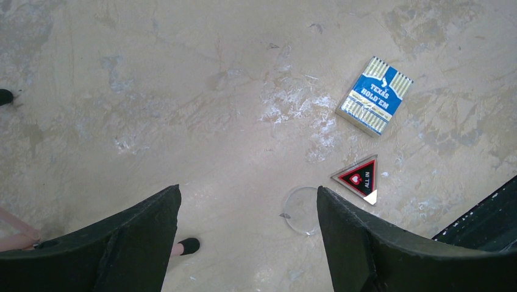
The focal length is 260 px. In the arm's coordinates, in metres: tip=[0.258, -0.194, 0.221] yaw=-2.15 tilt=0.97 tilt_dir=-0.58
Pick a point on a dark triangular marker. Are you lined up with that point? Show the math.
Dark triangular marker: pixel (356, 176)
Where the gripper would land if lowered vertically: (254, 185)
Offset right in the picture: about 0.138 m
Offset up in the picture: about 0.012 m
Picture right, in the arm's axes = (cos(yaw), sin(yaw)) = (cos(-2.15), sin(-2.15)) = (-0.547, -0.837)
Picture up, in the arm's axes = (-sin(yaw), cos(yaw)) = (0.837, -0.547)
Move = offset right * picture right + offset up * picture up = 0.138 * (-0.547, -0.837) + 0.012 * (0.837, -0.547) = (-0.065, -0.122) m
Goal = tip + move = (0.258, -0.194) + (-0.065, -0.122) = (0.193, -0.316) m
Distance to move = sqrt((-0.065)^2 + (-0.122)^2) = 0.138 m
Lined up (within 0.02 m)? 0.138 >= 0.02, so no
